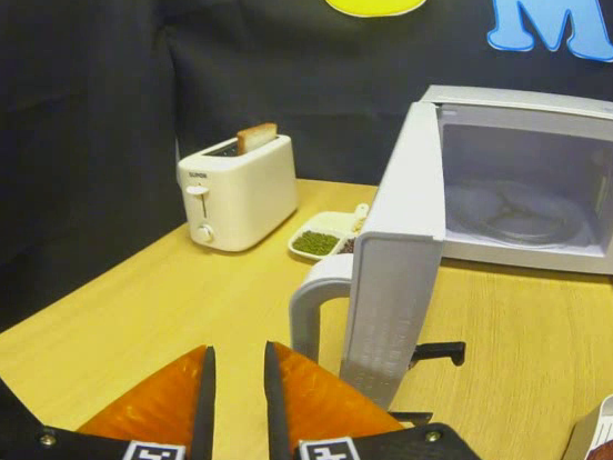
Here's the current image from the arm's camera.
The depth of the counter at pixel <186, 315> is 441 mm.
Measured from the camera, the farther of pixel <233, 458> and pixel <254, 252> is pixel <254, 252>.
From the viewpoint of this photo, pixel <338, 211> is 728 mm away.
The camera is separated from pixel <192, 385> by 108 mm.
Of pixel <384, 67> and pixel <255, 446>, the one farther from the camera is pixel <384, 67>.
Pixel <151, 229> lies at roughly 972 mm from the camera.
The Euclidean distance from pixel <233, 458> to the counter at pixel <186, 315> measures 241 mm.
